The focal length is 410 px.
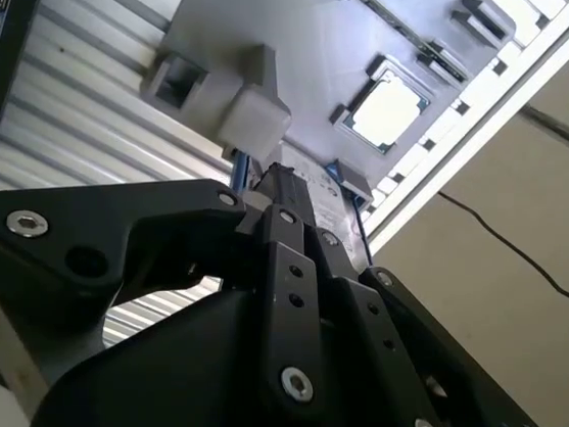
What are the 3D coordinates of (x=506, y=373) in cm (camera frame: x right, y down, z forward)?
(102.2, 73.8, 190.8)

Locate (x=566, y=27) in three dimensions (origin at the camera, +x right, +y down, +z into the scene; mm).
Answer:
(213, -141, 311)

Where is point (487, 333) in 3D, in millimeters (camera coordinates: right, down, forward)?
(853, 505, 1735)

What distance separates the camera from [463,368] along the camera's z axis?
96 mm

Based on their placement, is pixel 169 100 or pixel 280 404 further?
pixel 169 100

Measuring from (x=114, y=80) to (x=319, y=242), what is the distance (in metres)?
0.271

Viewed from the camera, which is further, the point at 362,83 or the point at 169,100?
the point at 362,83

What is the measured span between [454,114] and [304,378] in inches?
12.91

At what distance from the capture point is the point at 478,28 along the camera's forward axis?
28.1cm

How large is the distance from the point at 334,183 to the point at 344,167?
0.075 ft

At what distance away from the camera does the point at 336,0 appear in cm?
28.7

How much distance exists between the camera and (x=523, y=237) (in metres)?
1.442

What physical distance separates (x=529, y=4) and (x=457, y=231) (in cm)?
120.7

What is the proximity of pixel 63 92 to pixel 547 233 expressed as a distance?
1572 millimetres

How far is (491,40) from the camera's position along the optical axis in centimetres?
28.5

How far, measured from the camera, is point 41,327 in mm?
68

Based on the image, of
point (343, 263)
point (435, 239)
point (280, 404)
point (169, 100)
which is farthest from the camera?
point (435, 239)

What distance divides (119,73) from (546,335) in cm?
200.2

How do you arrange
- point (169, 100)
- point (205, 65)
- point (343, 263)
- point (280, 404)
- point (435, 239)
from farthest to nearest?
point (435, 239)
point (205, 65)
point (169, 100)
point (343, 263)
point (280, 404)

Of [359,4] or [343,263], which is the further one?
[359,4]

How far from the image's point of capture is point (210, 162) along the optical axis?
36.0 centimetres

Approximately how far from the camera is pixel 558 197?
1352 mm

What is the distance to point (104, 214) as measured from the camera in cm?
8.2
